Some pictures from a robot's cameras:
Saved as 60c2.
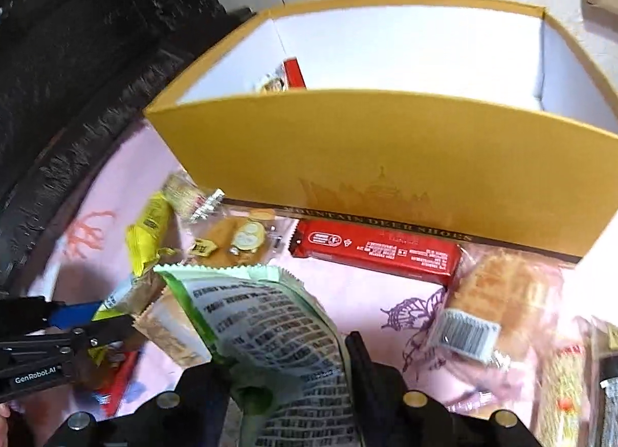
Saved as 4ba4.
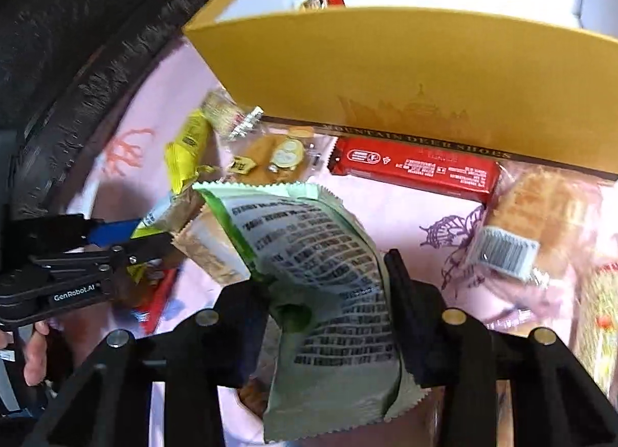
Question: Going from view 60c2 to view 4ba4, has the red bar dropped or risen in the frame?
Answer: risen

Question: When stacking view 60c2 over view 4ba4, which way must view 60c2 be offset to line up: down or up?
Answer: up

